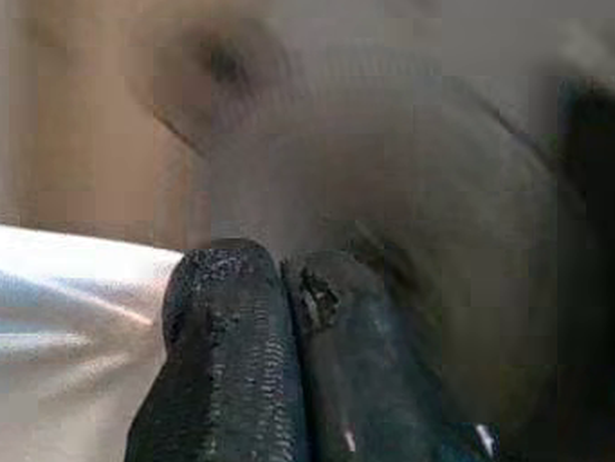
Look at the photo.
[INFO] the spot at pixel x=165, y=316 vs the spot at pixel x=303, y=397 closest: the spot at pixel x=303, y=397
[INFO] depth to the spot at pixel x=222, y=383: 6.2 cm
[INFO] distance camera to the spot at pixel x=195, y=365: 6.5 cm
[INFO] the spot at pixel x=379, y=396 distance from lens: 6.4 cm
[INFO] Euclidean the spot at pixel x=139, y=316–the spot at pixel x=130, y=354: 0.6 cm
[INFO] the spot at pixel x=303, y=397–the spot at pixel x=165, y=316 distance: 3.2 cm
